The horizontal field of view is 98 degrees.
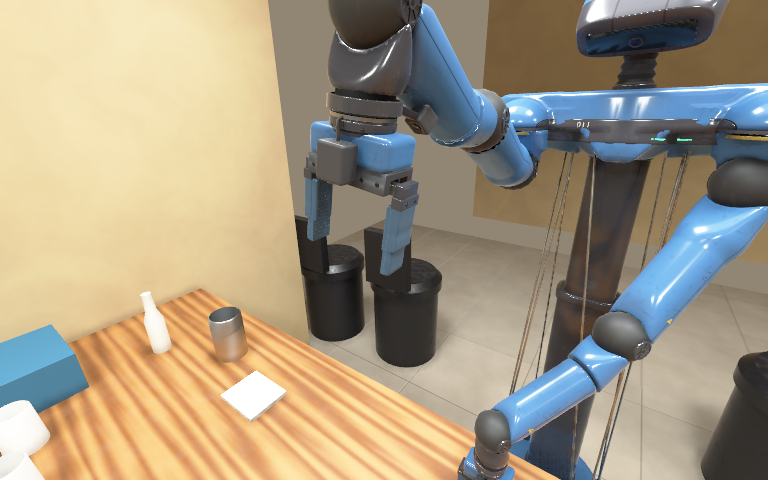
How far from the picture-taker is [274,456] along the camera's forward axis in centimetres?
88.3

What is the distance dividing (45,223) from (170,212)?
417mm

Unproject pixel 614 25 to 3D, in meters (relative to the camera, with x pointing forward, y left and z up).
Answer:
(0.639, -0.437, 0.407)

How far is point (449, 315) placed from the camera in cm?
282.1

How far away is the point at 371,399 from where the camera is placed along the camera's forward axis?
1.050 meters

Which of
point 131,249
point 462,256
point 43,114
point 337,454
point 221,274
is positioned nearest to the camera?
point 337,454

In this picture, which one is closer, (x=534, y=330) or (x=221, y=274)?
(x=221, y=274)

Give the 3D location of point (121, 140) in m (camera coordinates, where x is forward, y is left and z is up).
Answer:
(1.353, 1.053, 0.399)

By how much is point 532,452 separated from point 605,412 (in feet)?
3.033

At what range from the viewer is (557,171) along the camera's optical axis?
14.669 feet

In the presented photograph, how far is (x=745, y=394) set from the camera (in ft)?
4.409

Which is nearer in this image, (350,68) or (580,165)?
(350,68)

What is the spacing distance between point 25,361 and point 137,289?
489 millimetres

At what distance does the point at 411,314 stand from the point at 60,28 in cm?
199.5

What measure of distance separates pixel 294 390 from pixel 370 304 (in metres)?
1.926

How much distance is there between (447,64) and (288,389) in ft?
3.524

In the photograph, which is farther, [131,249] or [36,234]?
[131,249]

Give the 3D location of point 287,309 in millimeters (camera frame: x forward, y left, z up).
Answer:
(2260, 647, -466)

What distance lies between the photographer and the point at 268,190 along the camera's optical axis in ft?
6.422

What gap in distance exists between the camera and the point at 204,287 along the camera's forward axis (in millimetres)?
1756

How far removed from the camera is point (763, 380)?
1.305 meters

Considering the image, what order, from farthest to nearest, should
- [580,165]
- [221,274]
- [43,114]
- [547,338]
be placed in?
[580,165] → [547,338] → [221,274] → [43,114]

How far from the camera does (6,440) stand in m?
0.865
